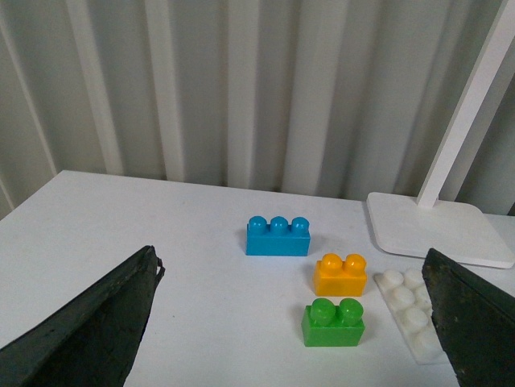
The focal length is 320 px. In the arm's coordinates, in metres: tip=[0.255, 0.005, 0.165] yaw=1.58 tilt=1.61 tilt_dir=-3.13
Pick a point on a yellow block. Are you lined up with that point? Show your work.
Yellow block: at (342, 275)
Going straight down, the gripper lands: below the picture
Error right in the picture ~ 0.110 m
Error up in the picture ~ 0.249 m
Picture right, in the arm's axes = (cos(yaw), sin(yaw)) = (cos(1.58), sin(1.58)) = (-0.009, 1.000)
Picture up, in the arm's axes = (-sin(yaw), cos(yaw)) = (-1.000, -0.009)
Move = error right * picture right + error up * picture up = 0.110 * (-0.009, 1.000) + 0.249 * (-1.000, -0.009) = (-0.250, 0.108) m
New position = tip + move = (0.255, 0.005) + (-0.250, 0.108) = (0.005, 0.113) m
Length of the move = sqrt((-0.250)**2 + 0.108**2) = 0.272 m
Lined up (within 0.02 m)? 0.272 >= 0.02, so no
